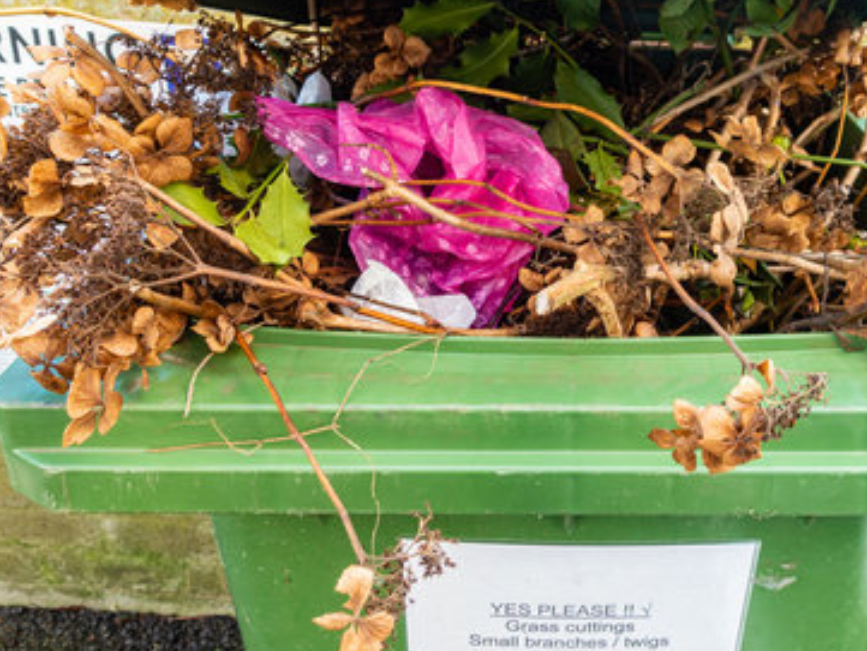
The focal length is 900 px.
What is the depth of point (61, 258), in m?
0.474
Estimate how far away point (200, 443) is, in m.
0.495
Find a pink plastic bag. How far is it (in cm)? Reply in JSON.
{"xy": [443, 159], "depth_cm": 55.7}
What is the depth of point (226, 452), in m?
0.497
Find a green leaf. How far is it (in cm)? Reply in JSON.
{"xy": [443, 15], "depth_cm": 60.9}
